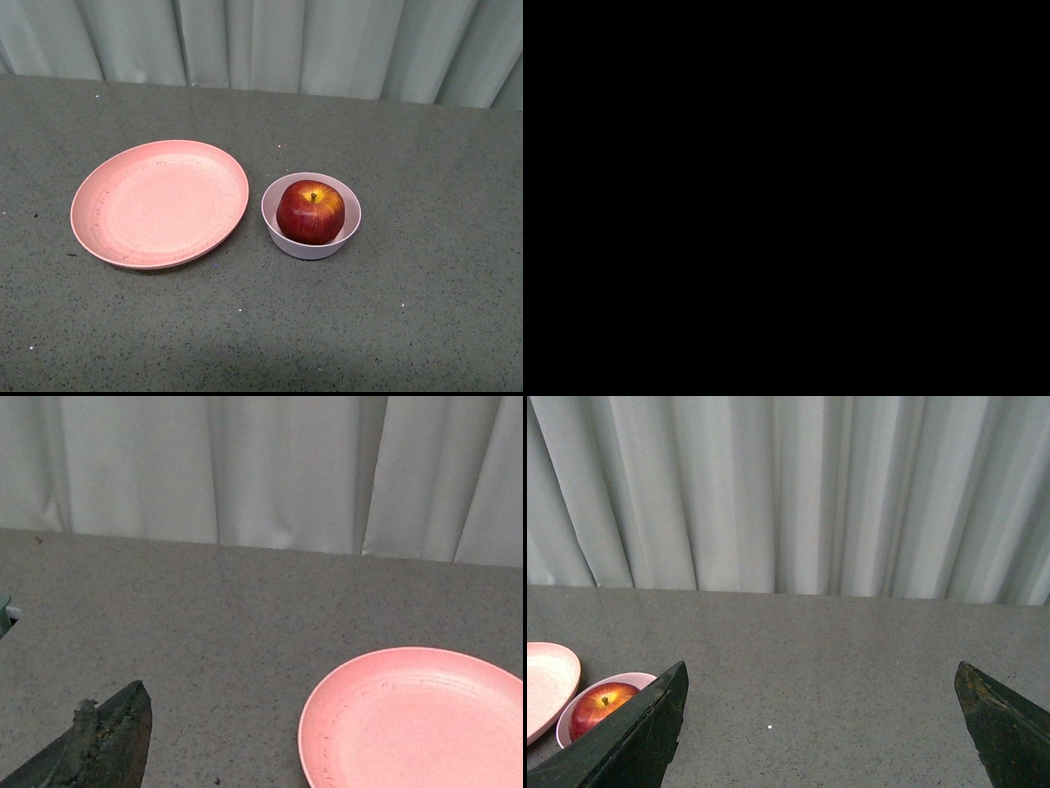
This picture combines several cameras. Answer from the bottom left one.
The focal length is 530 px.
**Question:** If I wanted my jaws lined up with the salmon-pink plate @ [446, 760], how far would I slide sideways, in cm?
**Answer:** I'd say 9.5 centimetres to the right.

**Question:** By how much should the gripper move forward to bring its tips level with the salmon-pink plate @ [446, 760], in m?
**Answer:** 0.232 metres ahead.

